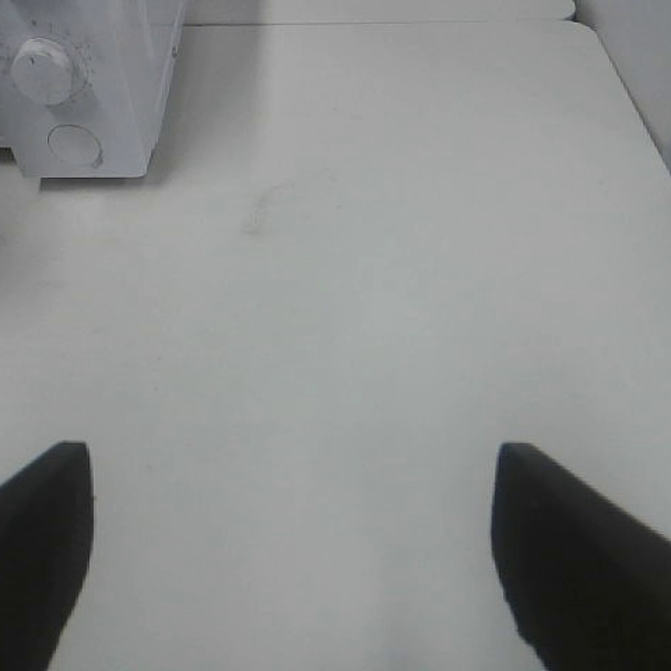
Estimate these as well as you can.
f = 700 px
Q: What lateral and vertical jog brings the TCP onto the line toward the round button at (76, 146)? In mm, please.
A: left: 145 mm, up: 3 mm
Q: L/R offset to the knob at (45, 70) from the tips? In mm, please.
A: left: 145 mm
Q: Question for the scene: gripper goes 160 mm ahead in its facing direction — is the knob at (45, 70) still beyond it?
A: yes
